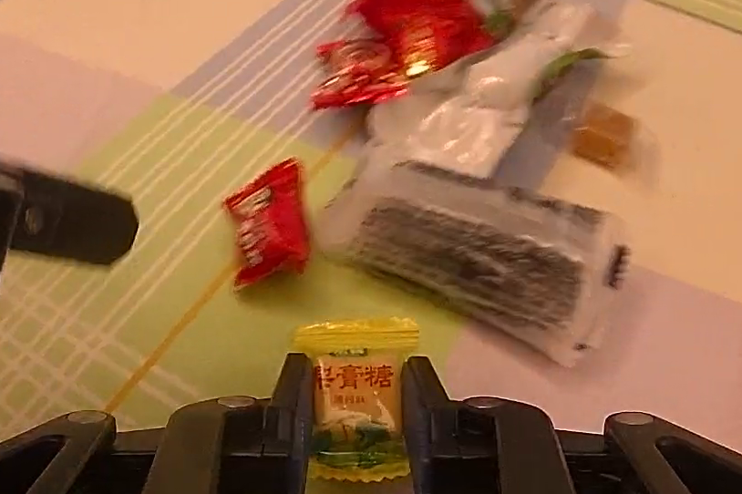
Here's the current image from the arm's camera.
On the screen, to get to the yellow candy seen at (x=356, y=355), which vertical direction does the small red candy seen at (x=268, y=222) need to take? down
Is the small red candy seen at (x=268, y=222) narrow enough for a 4cm grip? Write 1 for yes and 0 for no. 1
